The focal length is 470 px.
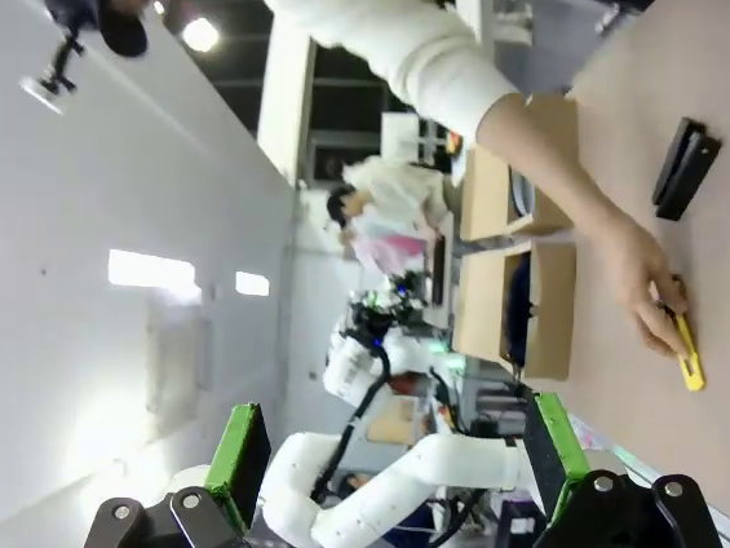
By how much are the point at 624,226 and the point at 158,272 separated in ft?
9.143

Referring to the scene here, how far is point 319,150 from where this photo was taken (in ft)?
18.140

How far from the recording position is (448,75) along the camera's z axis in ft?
1.801

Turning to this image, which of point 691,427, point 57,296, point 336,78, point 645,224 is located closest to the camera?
point 691,427

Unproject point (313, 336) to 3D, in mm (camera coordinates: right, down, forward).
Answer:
(-607, 734, 5480)

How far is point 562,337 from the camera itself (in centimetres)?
77.9

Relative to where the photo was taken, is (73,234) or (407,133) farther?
(407,133)

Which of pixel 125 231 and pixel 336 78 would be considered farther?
pixel 336 78

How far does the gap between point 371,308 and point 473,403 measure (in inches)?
59.38

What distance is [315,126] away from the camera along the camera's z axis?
545.6cm

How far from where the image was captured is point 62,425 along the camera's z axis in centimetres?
178.8

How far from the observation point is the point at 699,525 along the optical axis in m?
0.070

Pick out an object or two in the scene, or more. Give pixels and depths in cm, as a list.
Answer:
- stapler (684, 168): 42.0 cm

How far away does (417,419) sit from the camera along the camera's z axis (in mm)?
3464

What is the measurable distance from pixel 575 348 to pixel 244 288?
378.9 cm

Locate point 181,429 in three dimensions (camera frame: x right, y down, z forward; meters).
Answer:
(-1.275, 1.072, 2.979)

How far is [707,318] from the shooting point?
40.3 centimetres

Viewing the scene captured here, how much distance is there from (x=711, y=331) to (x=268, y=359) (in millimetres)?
4924
